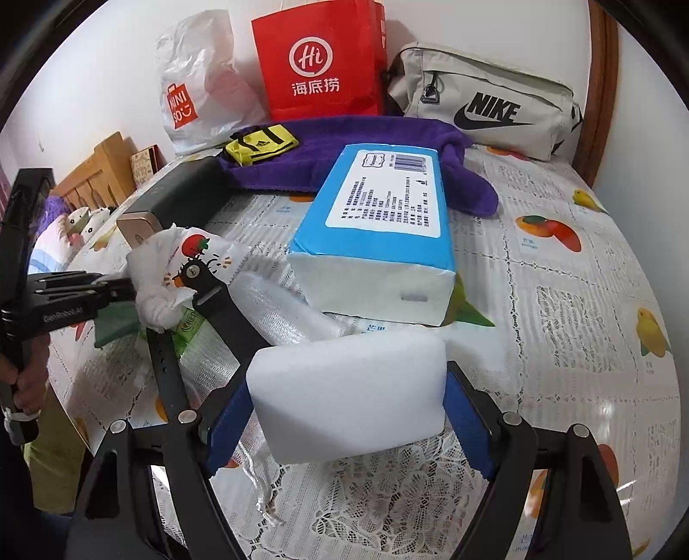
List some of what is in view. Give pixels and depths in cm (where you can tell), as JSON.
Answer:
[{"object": "tissue pack", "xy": [383, 233], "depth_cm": 13.8}, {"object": "table", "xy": [581, 302]}, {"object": "white sponge", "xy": [349, 396], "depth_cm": 9.6}]

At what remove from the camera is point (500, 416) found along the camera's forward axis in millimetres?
68

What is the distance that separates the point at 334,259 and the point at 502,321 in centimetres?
12.3

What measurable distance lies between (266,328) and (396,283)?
9.1cm

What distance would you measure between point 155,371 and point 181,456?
11.2 cm

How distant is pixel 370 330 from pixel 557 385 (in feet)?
0.440

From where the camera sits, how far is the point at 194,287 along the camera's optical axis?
0.159 m

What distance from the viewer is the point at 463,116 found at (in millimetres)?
342

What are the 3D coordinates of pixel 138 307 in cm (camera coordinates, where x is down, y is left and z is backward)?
(1.0, 14.1, -13.4)

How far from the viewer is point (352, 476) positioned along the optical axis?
0.374 feet

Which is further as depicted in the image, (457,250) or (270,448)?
(457,250)

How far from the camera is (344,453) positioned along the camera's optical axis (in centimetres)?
10.1

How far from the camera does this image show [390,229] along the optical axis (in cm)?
13.9

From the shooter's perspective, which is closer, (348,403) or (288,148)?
(348,403)

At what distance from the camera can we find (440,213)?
147 mm

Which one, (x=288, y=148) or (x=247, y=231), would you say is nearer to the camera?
(x=247, y=231)

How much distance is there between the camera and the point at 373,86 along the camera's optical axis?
364 mm

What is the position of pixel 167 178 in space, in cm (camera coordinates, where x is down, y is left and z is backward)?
(-13.4, 21.3, -23.4)
